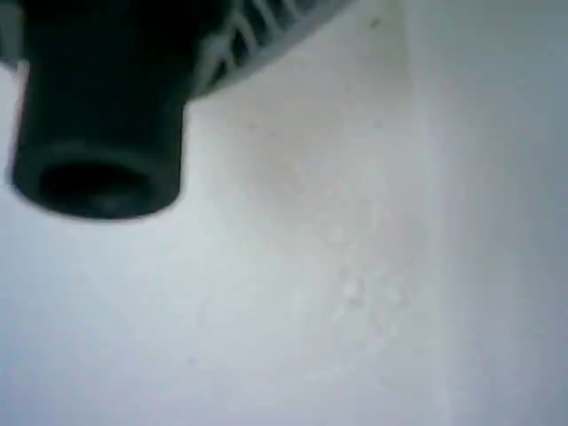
What's the depth to the spot at pixel (3,328)?
0.158 meters
